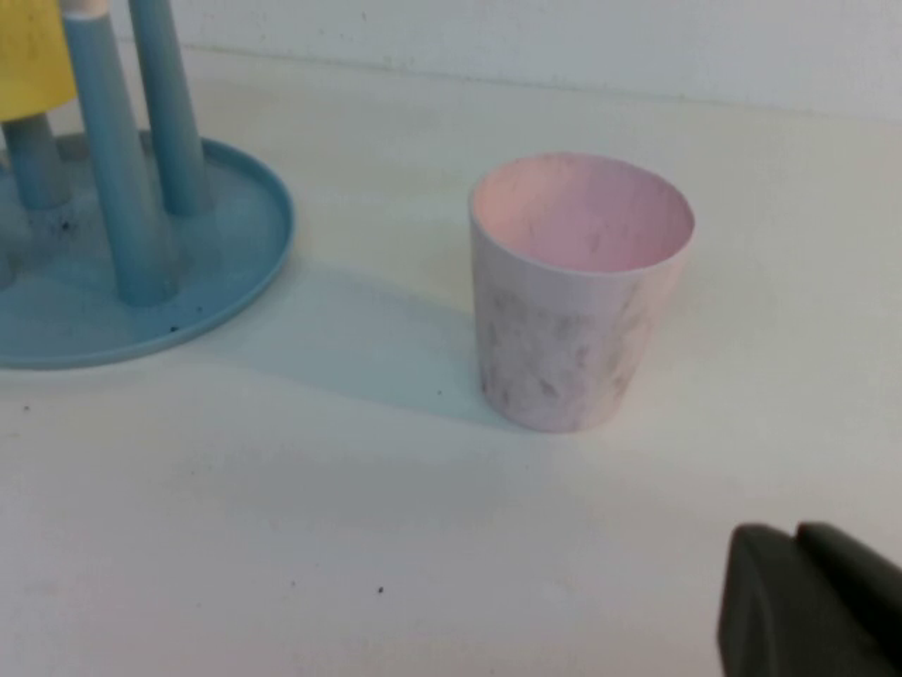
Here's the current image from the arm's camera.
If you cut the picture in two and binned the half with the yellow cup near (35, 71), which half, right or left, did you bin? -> Left.
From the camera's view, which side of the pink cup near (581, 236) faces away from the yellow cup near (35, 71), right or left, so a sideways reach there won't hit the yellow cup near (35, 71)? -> Right.
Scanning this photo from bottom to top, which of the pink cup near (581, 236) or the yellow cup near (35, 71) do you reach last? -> The yellow cup.
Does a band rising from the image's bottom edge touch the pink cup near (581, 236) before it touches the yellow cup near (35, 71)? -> Yes.
